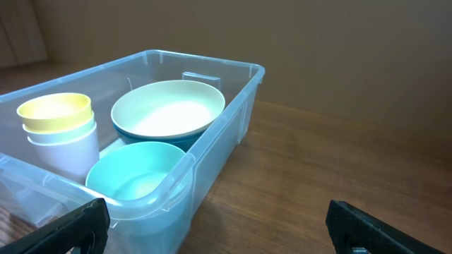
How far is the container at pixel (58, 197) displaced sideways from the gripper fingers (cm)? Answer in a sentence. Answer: To line the gripper up with the container at pixel (58, 197), it needs to move 12.8 cm to the left.
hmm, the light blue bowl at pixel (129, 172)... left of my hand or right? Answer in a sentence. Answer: The side of the gripper that the light blue bowl at pixel (129, 172) is on is the left.
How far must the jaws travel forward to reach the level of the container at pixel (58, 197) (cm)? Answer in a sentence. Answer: The container at pixel (58, 197) lies ahead of the gripper tips, along the gripper axis, by 6.4 cm.
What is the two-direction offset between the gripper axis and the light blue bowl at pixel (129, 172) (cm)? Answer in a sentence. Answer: The in-plane displacement from the gripper axis to the light blue bowl at pixel (129, 172) amounts to 12.6 cm to the left and 11.0 cm down.
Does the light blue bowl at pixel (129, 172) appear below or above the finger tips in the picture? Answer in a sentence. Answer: The light blue bowl at pixel (129, 172) appears above the finger tips in the picture.
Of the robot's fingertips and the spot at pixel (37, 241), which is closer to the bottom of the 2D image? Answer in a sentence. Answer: The spot at pixel (37, 241) is closer to the bottom edge than the robot's fingertips.
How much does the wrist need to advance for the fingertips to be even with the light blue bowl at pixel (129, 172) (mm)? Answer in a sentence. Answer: Only counting the approach direction, the light blue bowl at pixel (129, 172) is forward of the fingertip plane by 176 mm.
